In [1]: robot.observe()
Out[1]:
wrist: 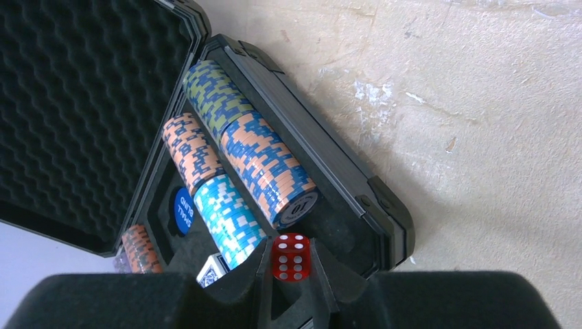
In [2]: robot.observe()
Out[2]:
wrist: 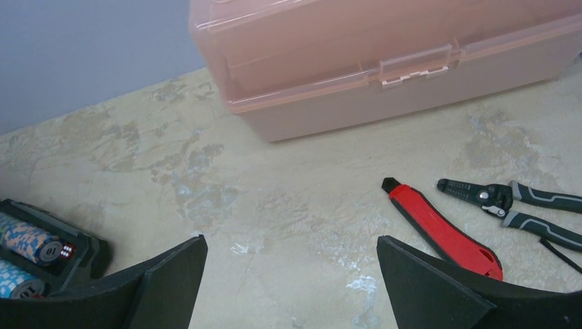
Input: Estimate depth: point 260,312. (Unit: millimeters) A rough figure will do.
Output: 349
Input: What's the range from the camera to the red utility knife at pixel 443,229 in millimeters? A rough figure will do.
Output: 322
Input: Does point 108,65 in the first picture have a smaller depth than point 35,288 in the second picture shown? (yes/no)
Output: yes
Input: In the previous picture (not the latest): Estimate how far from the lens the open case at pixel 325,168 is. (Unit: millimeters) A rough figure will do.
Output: 164
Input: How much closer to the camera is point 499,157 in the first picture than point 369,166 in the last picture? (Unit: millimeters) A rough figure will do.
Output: 238
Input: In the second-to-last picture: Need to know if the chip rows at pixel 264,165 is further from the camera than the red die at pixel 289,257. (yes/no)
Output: yes
